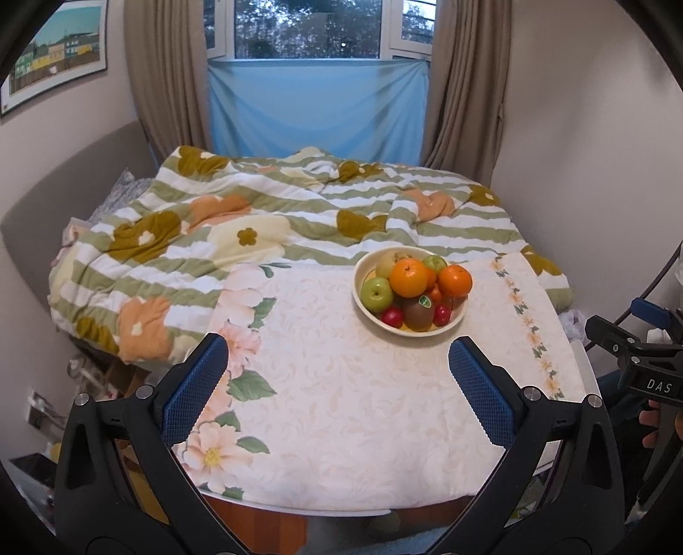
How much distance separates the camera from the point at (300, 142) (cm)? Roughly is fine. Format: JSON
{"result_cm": 149}

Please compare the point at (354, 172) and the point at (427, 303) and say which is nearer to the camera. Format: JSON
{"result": "point at (427, 303)"}

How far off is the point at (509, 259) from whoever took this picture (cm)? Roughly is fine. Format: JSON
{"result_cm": 52}

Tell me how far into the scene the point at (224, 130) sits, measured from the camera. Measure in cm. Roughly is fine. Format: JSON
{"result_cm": 140}

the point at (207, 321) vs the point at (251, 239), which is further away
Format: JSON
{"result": "point at (251, 239)"}

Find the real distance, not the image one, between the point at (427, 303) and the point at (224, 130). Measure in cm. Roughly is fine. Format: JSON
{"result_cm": 160}

